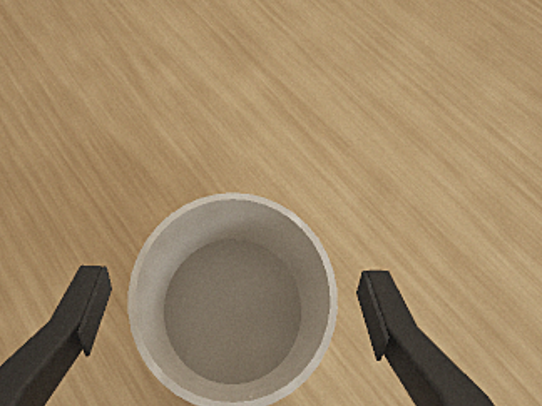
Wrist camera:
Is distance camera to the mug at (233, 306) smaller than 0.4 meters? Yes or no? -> yes
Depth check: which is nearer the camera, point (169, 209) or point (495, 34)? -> point (169, 209)
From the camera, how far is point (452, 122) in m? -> 0.297
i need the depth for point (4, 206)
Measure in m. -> 0.244
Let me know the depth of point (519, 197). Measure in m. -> 0.282
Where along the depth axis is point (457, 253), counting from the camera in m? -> 0.265
